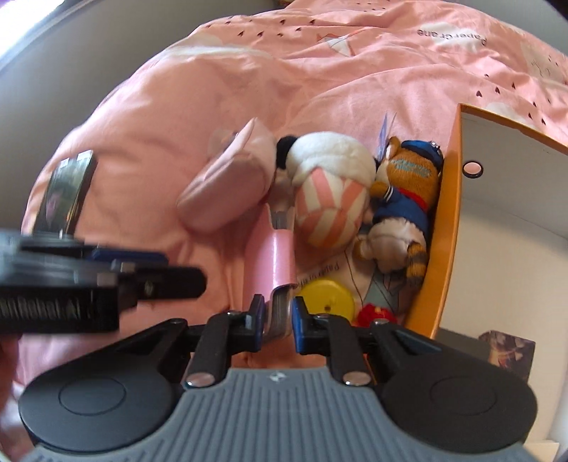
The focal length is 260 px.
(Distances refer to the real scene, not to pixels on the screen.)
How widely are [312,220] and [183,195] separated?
0.359 feet

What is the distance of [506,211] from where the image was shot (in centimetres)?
21.1

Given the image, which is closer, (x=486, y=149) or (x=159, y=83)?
(x=486, y=149)

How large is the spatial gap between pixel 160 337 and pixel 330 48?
0.507 meters

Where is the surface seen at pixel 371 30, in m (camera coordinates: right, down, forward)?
(0.194, -0.445, 0.412)

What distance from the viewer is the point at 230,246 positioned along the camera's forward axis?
0.789 ft

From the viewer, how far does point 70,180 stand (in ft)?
0.598

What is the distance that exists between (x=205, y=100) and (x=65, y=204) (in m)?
0.183

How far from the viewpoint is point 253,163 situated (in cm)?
18.9

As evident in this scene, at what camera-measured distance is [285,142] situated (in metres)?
0.231

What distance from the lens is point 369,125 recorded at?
0.276 metres

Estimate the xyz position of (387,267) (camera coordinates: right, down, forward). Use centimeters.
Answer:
(9.1, 2.3, 21.2)

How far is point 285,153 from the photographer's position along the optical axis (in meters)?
0.229

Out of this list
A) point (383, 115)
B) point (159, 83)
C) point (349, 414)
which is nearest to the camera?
point (349, 414)

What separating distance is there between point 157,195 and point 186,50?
311mm

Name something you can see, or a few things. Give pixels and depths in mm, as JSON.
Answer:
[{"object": "pink-and-white striped plush", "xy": [328, 198], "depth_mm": 196}]

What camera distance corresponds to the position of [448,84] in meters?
0.281

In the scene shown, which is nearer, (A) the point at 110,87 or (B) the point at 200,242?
(B) the point at 200,242
